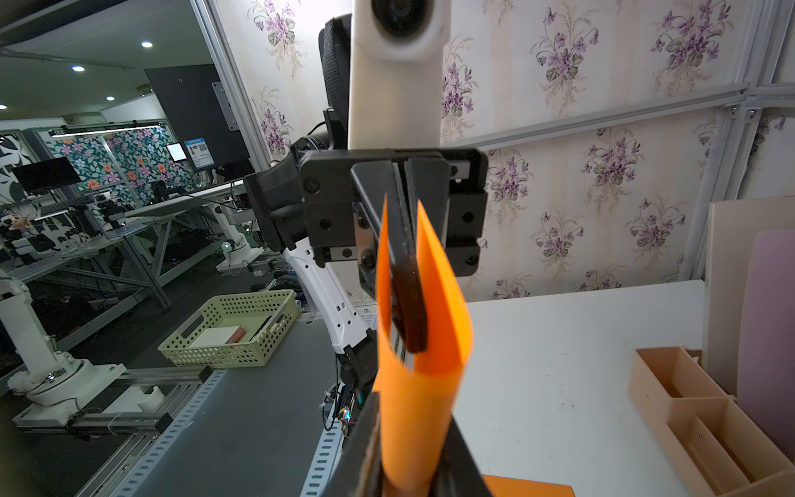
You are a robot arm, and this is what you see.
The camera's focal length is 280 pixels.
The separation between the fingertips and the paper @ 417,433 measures 3.9 centimeters.
